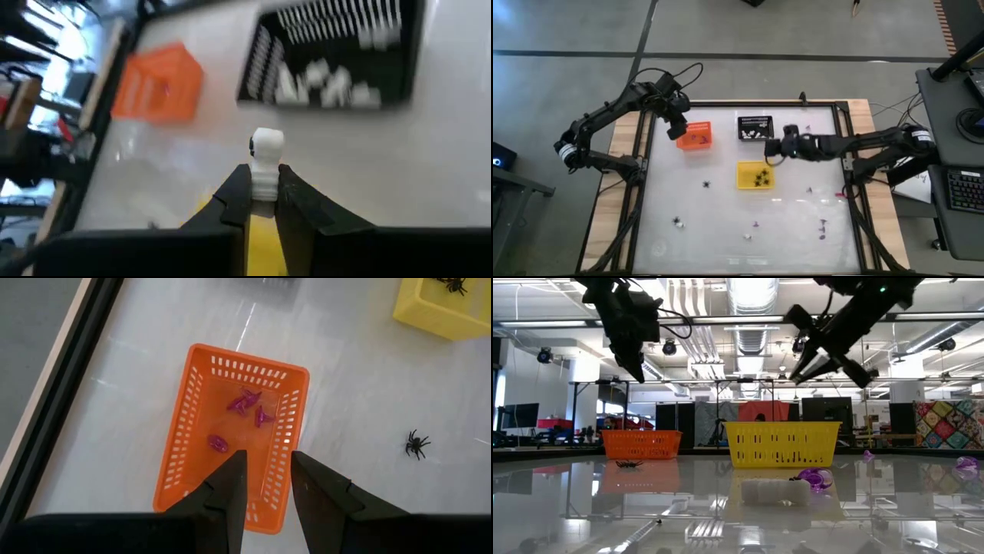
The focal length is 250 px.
**How far away is the orange basket near (238, 431) from the hand's fingertips?
(A) 16.6 cm
(B) 105.2 cm
(C) 30.7 cm
(D) 56.9 cm**
(A) 16.6 cm

